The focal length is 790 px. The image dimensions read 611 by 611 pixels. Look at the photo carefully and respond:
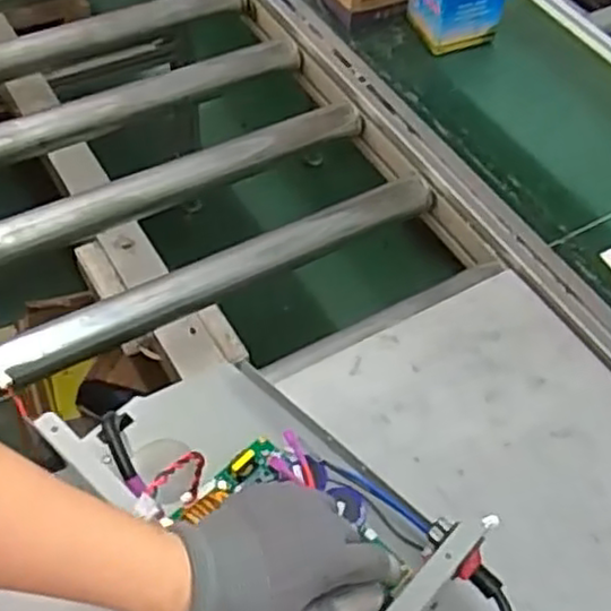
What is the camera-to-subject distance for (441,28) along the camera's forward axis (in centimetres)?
101.5

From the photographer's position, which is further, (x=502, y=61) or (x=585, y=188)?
(x=502, y=61)

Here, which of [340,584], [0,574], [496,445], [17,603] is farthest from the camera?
[496,445]

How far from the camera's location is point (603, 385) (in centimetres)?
74.7

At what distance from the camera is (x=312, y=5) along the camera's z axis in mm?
1104

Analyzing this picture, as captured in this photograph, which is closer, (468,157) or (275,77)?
(468,157)

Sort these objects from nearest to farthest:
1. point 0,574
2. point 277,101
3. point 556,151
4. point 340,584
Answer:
point 0,574
point 340,584
point 556,151
point 277,101

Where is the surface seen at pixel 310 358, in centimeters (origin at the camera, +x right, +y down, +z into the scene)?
(0.5, 5.1, 75.9)

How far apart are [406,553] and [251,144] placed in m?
0.556

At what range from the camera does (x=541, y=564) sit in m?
0.651

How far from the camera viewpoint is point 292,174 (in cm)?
183.4

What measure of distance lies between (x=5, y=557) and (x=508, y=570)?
431 mm

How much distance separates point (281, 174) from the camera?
5.989 ft

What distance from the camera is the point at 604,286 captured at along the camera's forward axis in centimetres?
83.1

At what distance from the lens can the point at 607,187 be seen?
93.8cm

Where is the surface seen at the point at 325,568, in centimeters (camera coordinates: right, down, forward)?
(1.1, 14.8, 44.0)

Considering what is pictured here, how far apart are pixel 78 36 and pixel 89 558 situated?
2.799 ft

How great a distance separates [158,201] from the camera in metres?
0.903

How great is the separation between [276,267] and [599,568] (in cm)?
43.8

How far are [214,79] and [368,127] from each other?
0.699 feet

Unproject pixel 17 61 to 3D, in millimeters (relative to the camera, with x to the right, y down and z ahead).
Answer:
(-370, -313, 1015)

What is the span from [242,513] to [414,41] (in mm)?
772

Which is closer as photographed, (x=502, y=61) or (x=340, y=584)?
(x=340, y=584)
